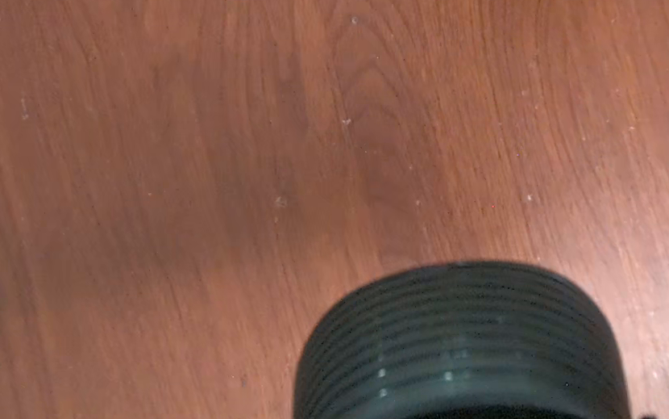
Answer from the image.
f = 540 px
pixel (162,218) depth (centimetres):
29
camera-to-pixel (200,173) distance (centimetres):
28
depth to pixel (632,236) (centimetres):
21
